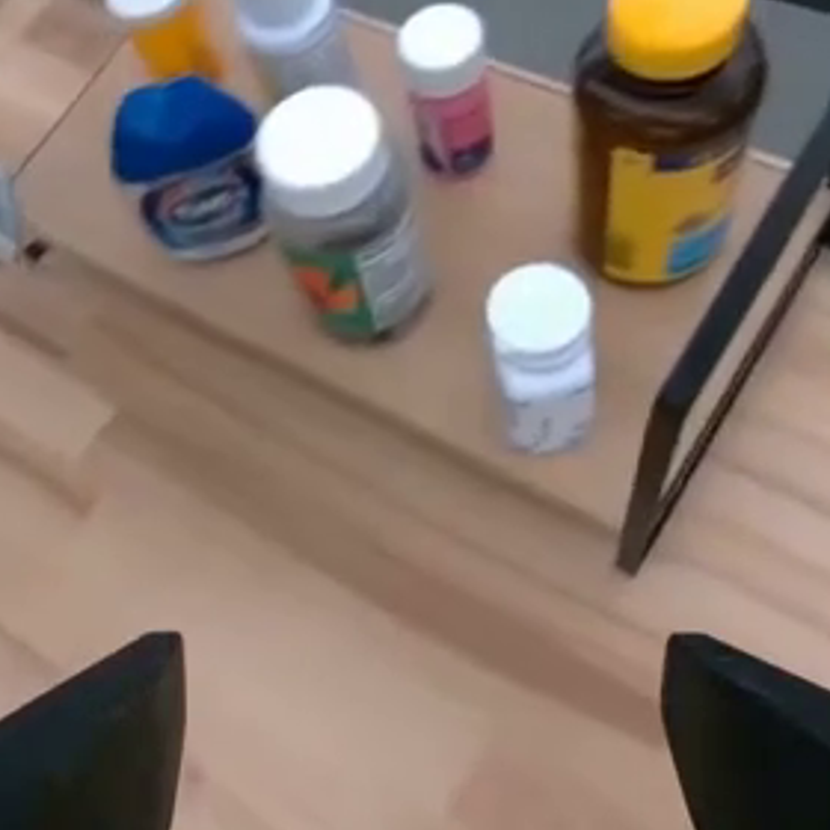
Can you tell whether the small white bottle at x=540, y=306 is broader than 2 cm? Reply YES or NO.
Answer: YES
